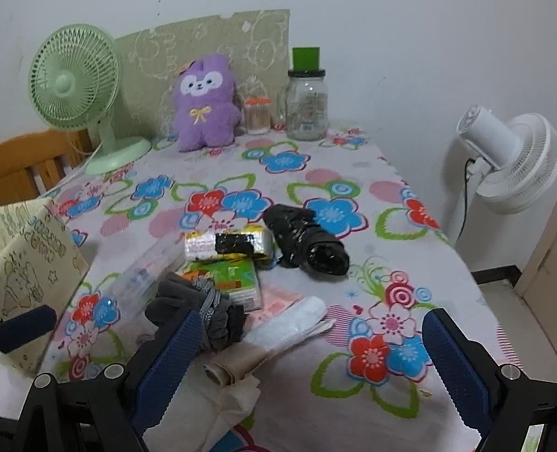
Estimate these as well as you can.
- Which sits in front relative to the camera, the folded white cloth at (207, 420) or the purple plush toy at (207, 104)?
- The folded white cloth
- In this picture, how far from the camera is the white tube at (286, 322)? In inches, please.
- Approx. 7.3in
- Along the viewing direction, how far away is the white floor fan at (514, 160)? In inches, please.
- Approx. 18.9in
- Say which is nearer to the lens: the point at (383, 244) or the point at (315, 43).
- The point at (383, 244)
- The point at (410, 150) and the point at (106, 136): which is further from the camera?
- The point at (410, 150)
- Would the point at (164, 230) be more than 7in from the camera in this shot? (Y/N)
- Y
